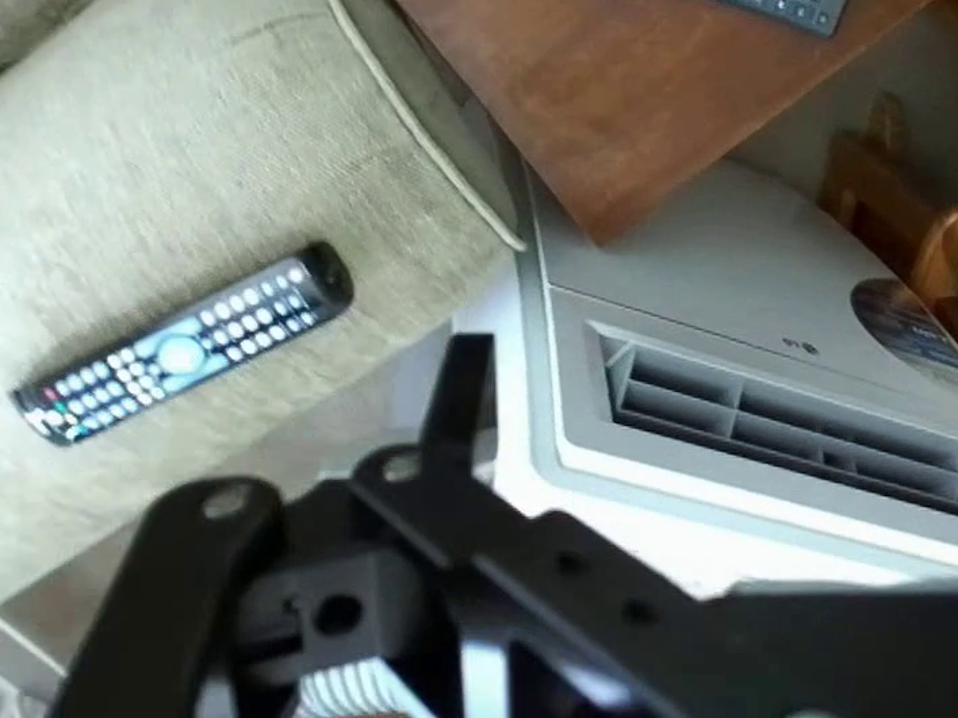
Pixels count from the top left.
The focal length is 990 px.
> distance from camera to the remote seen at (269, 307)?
588 mm or so.
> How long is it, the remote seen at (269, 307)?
It measures roughly 205 mm.
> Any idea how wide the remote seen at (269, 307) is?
44 mm wide.
